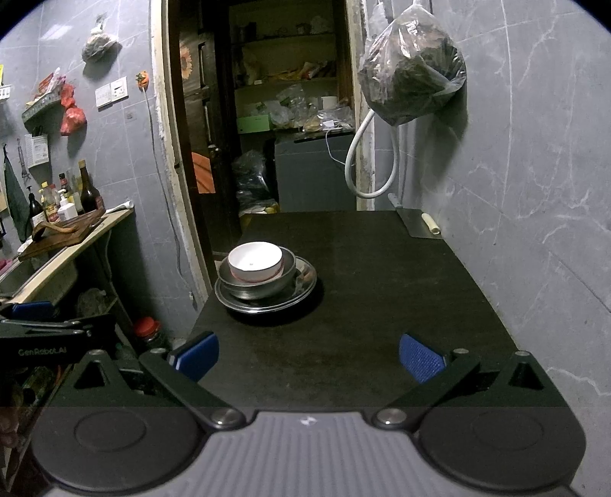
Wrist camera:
Q1. Find the depth of the spot at [333, 65]. Give it in inches. Answer in JSON.
A1. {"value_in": 68.3}

Q2. what is distance between the spot at [182, 256] and the spot at [333, 65]
Give it in inches. Answer in JSON.
A2. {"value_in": 68.0}

Q3. Okay, the spot at [382, 231] versus the spot at [492, 208]: which one's closer to the camera? Answer in JSON.
A3. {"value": "spot at [492, 208]"}

Q4. Please estimate how far the spot at [382, 231] lies from the spot at [551, 272]. Give it in inches. Answer in JSON.
A4. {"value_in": 17.0}

Q5. closer to camera: the spot at [548, 200] or the spot at [277, 44]? Answer in JSON.
A5. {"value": "spot at [548, 200]"}

Q6. Quick one: depth of the spot at [551, 272] in inches? Answer in JSON.
A6. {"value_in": 9.9}

